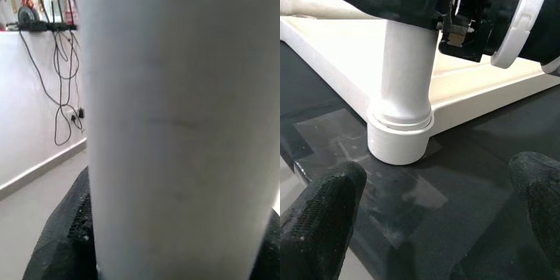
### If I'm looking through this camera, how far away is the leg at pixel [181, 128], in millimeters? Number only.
50

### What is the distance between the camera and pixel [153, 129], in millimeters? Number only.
51

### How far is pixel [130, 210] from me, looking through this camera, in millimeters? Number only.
60

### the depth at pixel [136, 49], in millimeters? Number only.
47

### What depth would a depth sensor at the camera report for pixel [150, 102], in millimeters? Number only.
49

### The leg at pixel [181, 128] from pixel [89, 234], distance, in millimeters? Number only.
39

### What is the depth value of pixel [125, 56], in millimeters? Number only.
48

